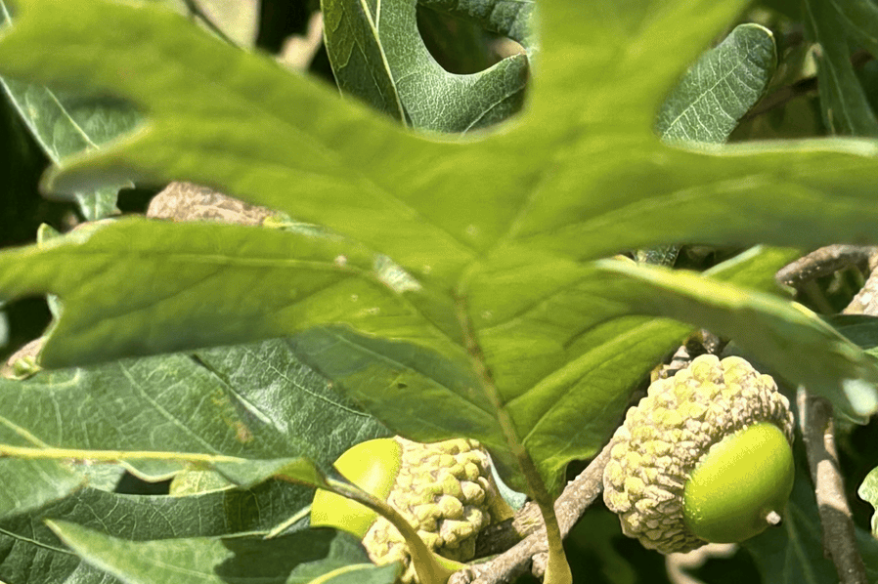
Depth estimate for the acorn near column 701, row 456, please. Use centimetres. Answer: about 30.0 cm
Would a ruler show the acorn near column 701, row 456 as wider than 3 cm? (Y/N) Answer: N
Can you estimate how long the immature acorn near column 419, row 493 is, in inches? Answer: about 0.7 in
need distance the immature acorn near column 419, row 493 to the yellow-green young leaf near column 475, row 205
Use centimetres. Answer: about 6.0 cm
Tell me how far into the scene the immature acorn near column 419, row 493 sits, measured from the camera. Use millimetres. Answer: about 295 mm
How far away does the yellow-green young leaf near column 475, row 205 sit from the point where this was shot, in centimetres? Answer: about 24.4 cm
